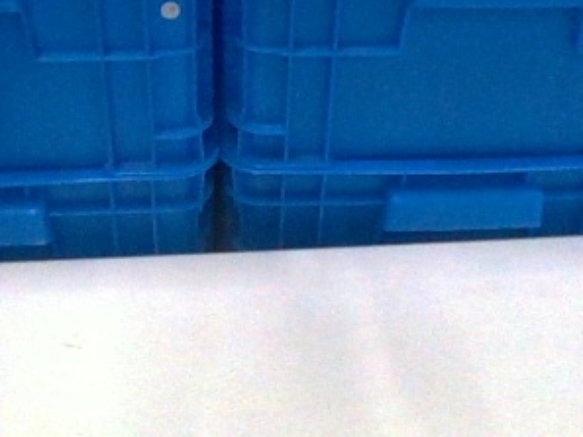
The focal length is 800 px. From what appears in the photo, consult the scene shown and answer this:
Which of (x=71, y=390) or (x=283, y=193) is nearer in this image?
(x=71, y=390)

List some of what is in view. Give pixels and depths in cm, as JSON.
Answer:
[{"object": "table", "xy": [352, 377], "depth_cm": 43.4}]

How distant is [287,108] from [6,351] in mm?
210

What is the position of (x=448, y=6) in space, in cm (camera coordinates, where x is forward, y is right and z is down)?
(43.2, 8.6, -11.7)

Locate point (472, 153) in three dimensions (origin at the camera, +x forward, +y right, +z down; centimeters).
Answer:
(51.2, 11.4, -4.2)

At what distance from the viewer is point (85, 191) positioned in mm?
487

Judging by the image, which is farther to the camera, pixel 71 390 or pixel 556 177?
pixel 556 177

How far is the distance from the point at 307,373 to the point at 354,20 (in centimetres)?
19.7

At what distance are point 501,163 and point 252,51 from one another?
0.578 ft

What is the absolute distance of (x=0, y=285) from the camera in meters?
0.48

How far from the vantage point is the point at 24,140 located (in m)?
0.46

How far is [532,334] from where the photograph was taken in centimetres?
46.5

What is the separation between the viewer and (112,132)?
46.5 cm

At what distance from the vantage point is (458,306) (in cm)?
48.0

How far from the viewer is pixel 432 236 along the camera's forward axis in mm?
543

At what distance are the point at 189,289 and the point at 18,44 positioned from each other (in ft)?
0.57

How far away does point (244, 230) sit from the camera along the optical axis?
53.3 centimetres
